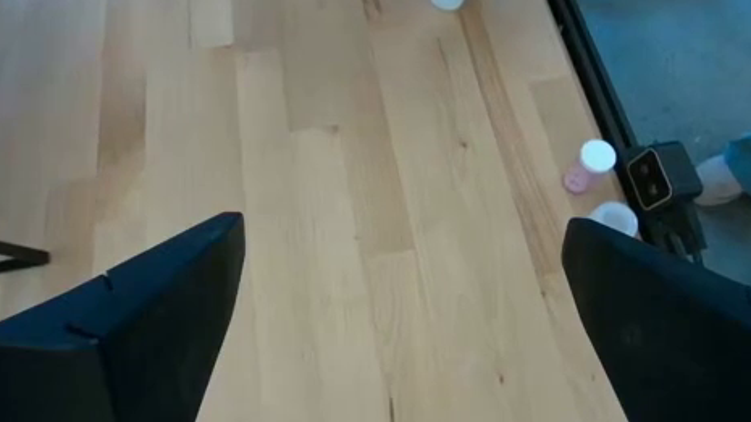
Q: Still short of the small pink bottle seen at (596, 160) after the jaws advance 50 centimeters straight ahead?
A: no
Q: left shift needed to align gripper with the small pink bottle seen at (596, 160)?
A: no
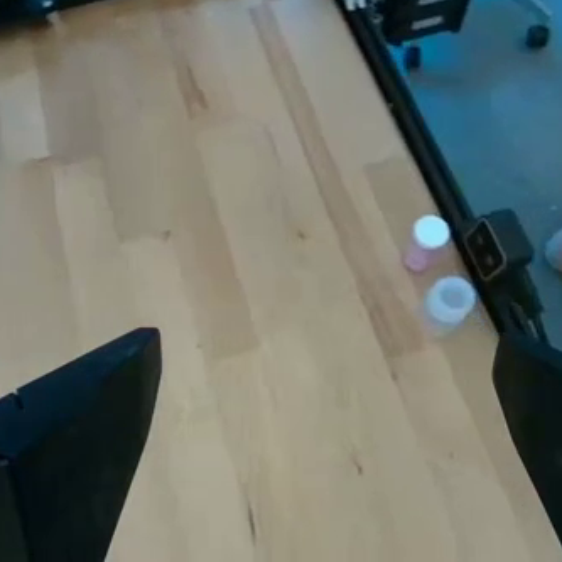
Q: Still short of the small bottle seen at (431, 226) after the jaws advance 18 centimeters straight ahead?
A: yes
Q: left shift needed to align gripper with the small bottle seen at (431, 226)?
A: no
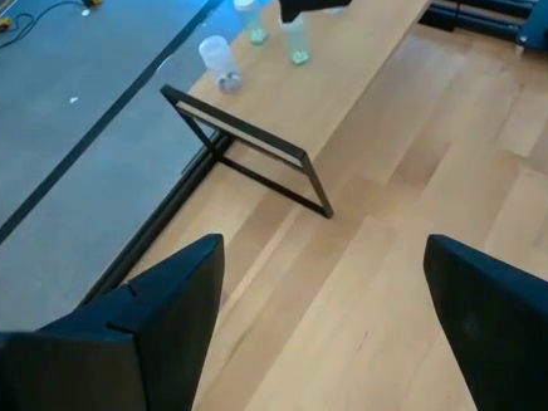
Q: Still short of the white cap seen at (245, 0) after the jaws advance 30 centimeters straight ahead?
A: yes
Q: left shift needed to align gripper with the white cap seen at (245, 0)?
A: yes
